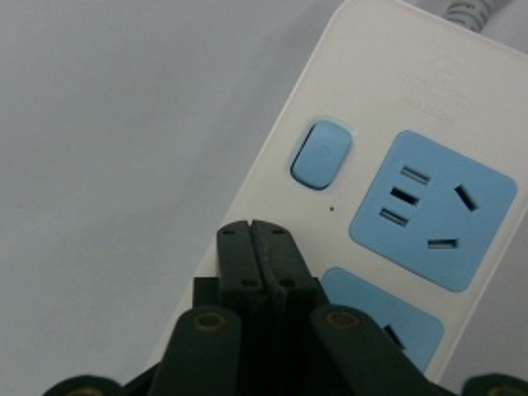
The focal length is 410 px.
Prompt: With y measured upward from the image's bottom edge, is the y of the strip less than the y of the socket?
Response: no

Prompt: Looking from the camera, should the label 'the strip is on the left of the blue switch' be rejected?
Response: yes

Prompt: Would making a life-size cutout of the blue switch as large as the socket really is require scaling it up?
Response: yes

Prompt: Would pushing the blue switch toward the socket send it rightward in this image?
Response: yes

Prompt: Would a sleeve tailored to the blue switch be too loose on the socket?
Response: no

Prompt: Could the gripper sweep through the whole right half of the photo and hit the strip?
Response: yes

